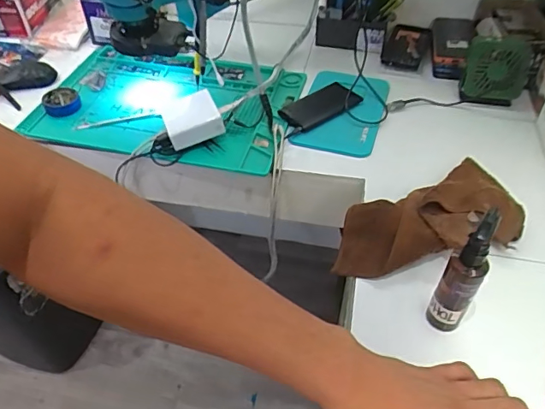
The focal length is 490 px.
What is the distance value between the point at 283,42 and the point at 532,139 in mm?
560

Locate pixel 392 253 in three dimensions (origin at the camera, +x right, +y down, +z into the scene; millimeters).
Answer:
(147, 61, 599)

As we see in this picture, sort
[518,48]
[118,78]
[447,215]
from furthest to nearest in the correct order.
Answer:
1. [118,78]
2. [518,48]
3. [447,215]

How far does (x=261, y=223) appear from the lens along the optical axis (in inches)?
32.47

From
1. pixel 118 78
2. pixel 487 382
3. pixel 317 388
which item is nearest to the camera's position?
pixel 317 388

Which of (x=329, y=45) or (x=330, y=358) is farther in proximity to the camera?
(x=329, y=45)

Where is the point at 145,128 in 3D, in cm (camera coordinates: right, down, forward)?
(-20.8, -12.4, 79.7)

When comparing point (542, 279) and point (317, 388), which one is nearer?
point (317, 388)

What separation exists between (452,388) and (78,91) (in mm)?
763

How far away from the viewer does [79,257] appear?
28.5 centimetres

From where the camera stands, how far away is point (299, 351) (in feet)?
1.06

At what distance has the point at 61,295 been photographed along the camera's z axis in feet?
1.02

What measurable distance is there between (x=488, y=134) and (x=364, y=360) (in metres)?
0.57

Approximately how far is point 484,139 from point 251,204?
392mm

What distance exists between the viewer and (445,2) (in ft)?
3.06

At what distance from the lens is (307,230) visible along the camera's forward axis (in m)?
0.82

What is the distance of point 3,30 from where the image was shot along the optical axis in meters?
0.98

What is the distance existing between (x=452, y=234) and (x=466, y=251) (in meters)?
0.13

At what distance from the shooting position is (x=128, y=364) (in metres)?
1.34

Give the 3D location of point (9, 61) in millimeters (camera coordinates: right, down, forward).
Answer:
(-502, -274, 929)

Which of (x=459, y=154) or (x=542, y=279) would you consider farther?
(x=459, y=154)

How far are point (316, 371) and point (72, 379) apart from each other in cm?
120.2

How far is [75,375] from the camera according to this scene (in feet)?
4.33
